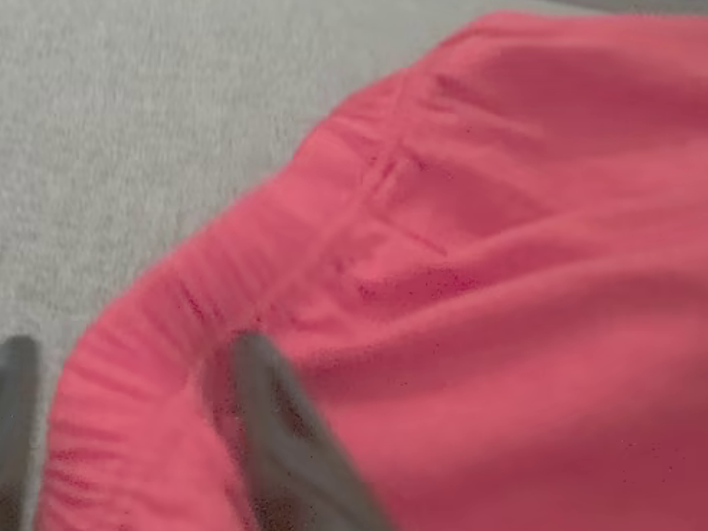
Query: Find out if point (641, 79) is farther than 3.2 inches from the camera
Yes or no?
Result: Yes
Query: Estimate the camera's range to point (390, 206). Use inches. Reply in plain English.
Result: In this image, the depth of point (390, 206) is roughly 5.8 inches.
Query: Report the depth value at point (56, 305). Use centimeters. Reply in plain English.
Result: Point (56, 305) appears at a camera distance of 13.2 centimeters.
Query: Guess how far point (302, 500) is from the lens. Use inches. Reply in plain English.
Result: Point (302, 500) is at a depth of 3.2 inches.
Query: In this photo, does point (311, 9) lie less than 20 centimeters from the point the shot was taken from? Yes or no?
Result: No
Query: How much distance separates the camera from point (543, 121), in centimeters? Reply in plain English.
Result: The range from the camera to point (543, 121) is 16.7 centimeters.
